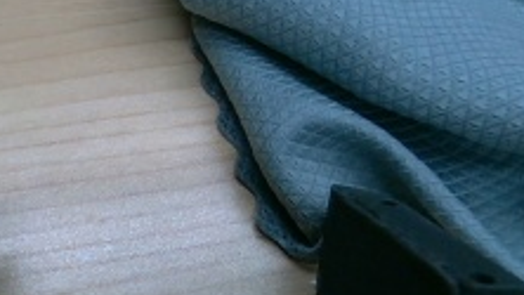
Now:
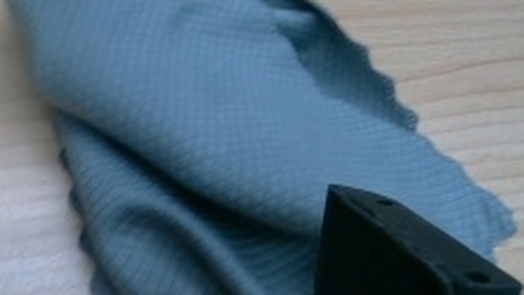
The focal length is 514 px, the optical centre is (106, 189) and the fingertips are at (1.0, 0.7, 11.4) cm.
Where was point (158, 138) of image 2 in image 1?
[340, 42]
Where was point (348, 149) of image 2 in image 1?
out of view
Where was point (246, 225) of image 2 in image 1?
[451, 145]
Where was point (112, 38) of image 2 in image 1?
out of view
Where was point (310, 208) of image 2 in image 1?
out of view
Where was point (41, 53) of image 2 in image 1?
out of view
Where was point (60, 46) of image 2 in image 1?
out of view
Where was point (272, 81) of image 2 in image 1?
out of view
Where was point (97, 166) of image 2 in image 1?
[263, 80]
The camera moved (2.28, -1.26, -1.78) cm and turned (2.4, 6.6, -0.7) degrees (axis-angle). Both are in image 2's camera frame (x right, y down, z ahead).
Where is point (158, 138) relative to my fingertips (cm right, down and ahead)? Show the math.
Same point in image 1: (340, 42)
Lens distortion: small
With the camera's turn undone = (340, 42) rotated by (-2.4, -6.6, 0.7) degrees = (271, 73)
Shift in x = 271 - 158 = 113 px
Pixels from centre = 271 - 106 = 165 px
Depth = (focal length * move right - pixels from centre * move ahead) / shift = (514 * 2.28 - 165 * (-1.78)) / 113 = (1171.92 - (-293.7)) / 113 = 1465.62 / 113 = 13.0 cm
Right of the camera = (x - centre x) * depth / focal length = (158 - 106) * 13.0 / 514 = 1.3 cm
Down from the camera = (y - centre y) * depth / focal length = (138 - 189) * 13.0 / 514 = -1.3 cm
From the fingertips = (right, down, depth) - fingertips = (1.3, -1.3, 13.0) - (1.0, 0.7, 11.4) = (0.3, -2.0, 1.6) cm
Would the fingertips close on that exact spot? no
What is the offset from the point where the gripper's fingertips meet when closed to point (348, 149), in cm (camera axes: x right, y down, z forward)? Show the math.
Same point in image 1: out of view, so can't triangulate
Depth ≈ 14.4 cm
Right of the camera = (x - centre x) * depth / focal length = (348 - 106) * 14.4 / 514 = 6.8 cm
Down from the camera = (y - centre y) * depth / focal length = (149 - 189) * 14.4 / 514 = -1.1 cm
From the fingertips = (right, down, depth) - fingertips = (6.8, -1.1, 14.4) - (1.0, 0.7, 11.4) = (5.8, -1.8, 3.0) cm
Would the fingertips close on that exact spot? no
